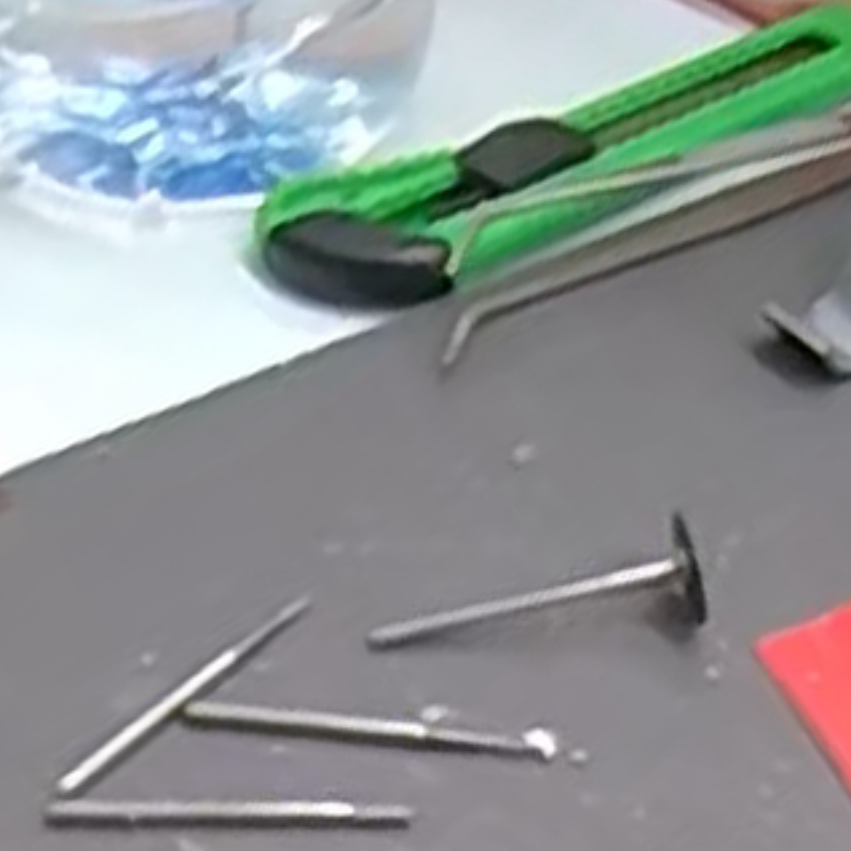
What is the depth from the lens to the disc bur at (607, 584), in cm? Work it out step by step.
Opposite edges: (367, 647), (690, 525)
Physical size across the view ≈ 4.5 cm
Apparent size = √((690 - 367)² + (647 - 525)²) = 345 px
Focal length ≈ 2100 px
Depth = focal length · physical size / apparent size = 2100 · 4.5 / 345 = 27.4 cm
